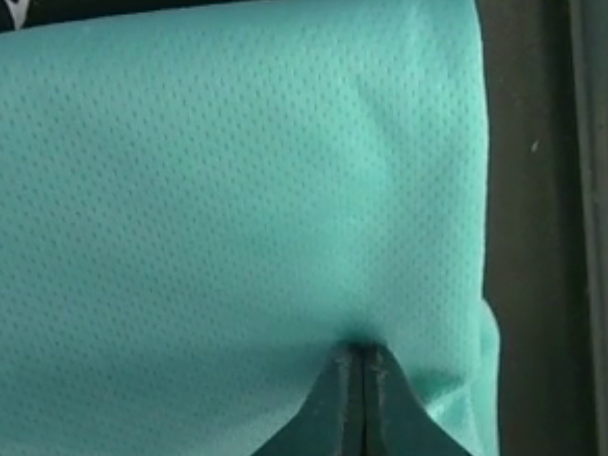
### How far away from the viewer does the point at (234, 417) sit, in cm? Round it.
Around 15 centimeters.

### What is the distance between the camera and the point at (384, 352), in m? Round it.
The camera is 0.14 meters from the point at (384, 352).

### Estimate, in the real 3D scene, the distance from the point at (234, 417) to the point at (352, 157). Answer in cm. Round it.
roughly 5 centimeters

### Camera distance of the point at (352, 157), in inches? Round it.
That's 5 inches.

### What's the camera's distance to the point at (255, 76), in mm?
Around 125 millimeters.

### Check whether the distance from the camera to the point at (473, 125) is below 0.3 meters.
Yes.

